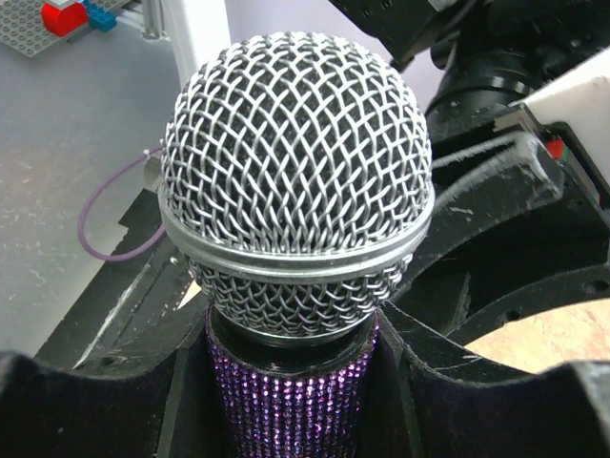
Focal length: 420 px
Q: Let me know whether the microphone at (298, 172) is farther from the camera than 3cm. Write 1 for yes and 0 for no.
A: 1
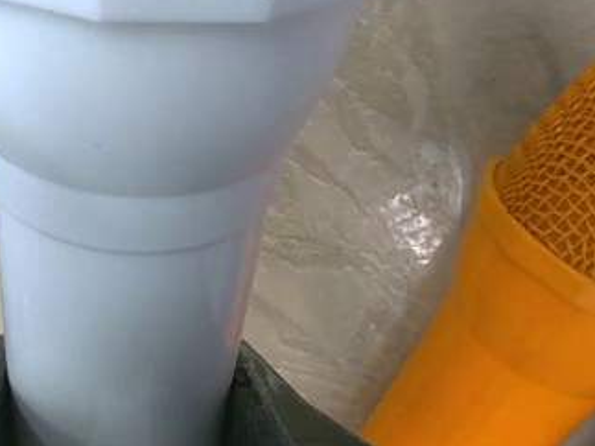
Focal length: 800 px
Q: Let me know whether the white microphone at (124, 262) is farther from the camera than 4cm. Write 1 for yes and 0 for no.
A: 1
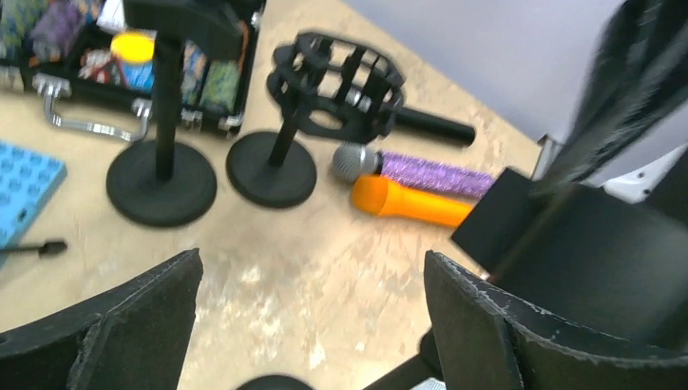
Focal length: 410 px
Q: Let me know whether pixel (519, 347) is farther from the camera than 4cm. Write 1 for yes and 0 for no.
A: 1
